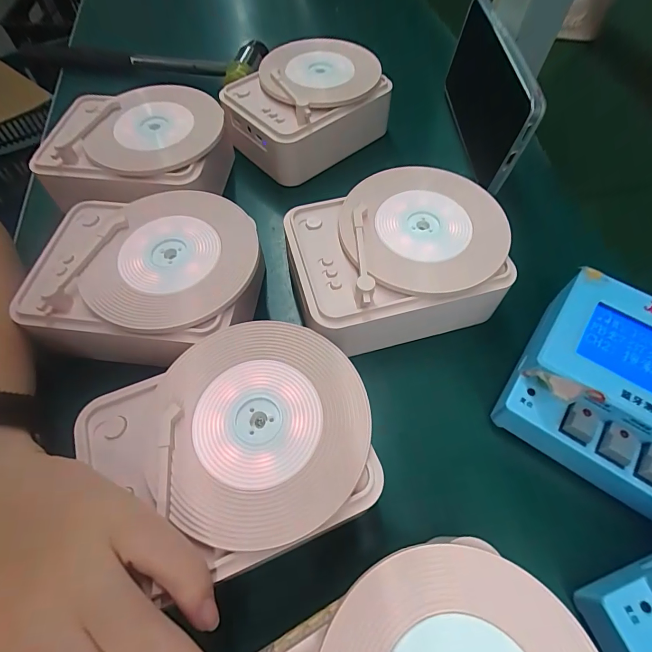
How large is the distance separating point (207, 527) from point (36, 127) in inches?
60.26

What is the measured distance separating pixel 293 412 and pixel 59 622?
0.103 m

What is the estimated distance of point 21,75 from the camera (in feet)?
3.290

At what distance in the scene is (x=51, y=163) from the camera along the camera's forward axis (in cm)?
26.4

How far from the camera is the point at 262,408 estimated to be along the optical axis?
6.97 inches

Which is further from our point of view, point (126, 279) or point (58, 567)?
point (126, 279)

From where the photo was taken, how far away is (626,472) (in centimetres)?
18.0

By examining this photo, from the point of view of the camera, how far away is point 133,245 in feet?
0.726

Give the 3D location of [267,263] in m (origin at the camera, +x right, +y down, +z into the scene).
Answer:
(-0.043, -0.046, 0.278)

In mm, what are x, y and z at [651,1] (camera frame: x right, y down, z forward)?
(385, -384, 448)

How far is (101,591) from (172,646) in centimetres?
2.9

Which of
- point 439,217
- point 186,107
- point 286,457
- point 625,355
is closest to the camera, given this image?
point 286,457

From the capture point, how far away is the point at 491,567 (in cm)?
14.4

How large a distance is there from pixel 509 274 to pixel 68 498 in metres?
0.237

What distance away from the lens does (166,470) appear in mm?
161

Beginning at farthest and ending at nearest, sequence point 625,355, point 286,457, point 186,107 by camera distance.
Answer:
point 186,107
point 625,355
point 286,457

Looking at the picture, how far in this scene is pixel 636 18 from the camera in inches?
18.13

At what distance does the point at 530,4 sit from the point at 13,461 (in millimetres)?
419

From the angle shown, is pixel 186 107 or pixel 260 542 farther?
pixel 186 107

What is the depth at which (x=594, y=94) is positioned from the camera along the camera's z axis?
54.0 cm

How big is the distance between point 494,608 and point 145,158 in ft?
1.035

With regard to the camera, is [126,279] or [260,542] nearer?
[260,542]

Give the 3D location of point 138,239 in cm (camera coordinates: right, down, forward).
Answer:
(-11.0, -5.1, 22.4)
